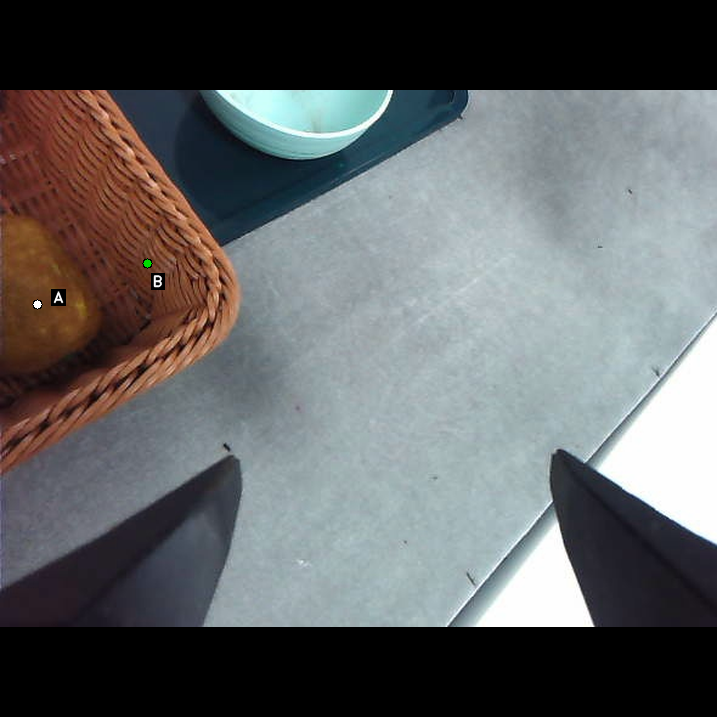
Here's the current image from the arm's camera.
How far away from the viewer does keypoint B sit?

27.6 cm

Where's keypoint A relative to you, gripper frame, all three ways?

Left: 15.1 cm, up: 0.2 cm, forward: 11.6 cm

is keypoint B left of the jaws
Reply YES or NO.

YES

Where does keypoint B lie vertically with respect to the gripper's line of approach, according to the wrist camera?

Up: 0.8 cm

